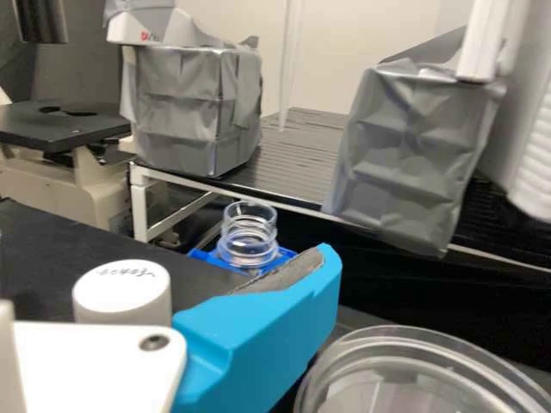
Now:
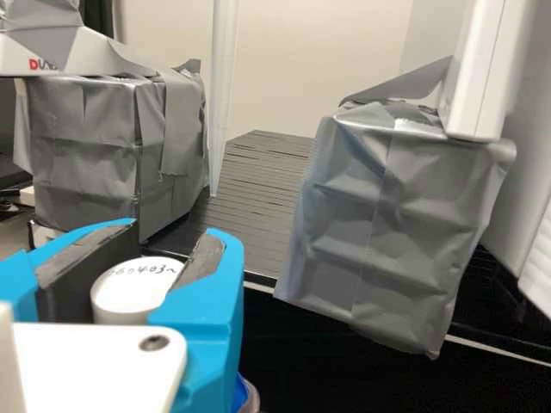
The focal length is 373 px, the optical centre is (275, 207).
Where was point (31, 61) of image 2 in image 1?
[142, 33]
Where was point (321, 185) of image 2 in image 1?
[362, 121]
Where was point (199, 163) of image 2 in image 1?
[256, 122]
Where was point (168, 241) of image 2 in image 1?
[236, 179]
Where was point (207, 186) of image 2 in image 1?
[259, 145]
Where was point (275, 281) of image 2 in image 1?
[320, 206]
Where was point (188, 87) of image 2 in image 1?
[253, 57]
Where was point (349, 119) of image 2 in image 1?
[385, 70]
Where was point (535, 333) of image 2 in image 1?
[525, 244]
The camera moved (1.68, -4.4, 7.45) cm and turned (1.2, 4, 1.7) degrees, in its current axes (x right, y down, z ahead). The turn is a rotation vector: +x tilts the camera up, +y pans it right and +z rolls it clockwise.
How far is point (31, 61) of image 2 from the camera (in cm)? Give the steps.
In image 1: (142, 33)
Lens distortion: small
Without the rotation = (142, 33) rotated by (-1.2, -4, -1.7) degrees = (108, 42)
Disparity in x = 108 - 31 = 77 px
Pixels from centre = 108 - 275 = -167 px
Depth = (focal length × move right - pixels from centre × move ahead) / disparity = (373 × 1.68 - (-167) × 7.45) / 77 = (626.64 - (-1244.15)) / 77 = 1870.79 / 77 = 24.3 cm
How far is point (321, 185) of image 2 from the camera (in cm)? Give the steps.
In image 1: (362, 121)
Lens distortion: small
Without the rotation = (362, 121) rotated by (-1.2, -4, -1.7) degrees = (332, 128)
Disparity in y = 128 - 185 = -57 px
Pixels from centre = 128 - 207 = -79 px
Depth = (focal length × move down - pixels from centre × move ahead) / disparity = (373 × (-4.4) - (-79) × 7.45) / (-57) = (-1641.2 - (-588.55)) / (-57) = -1052.65 / (-57) = 18.5 cm
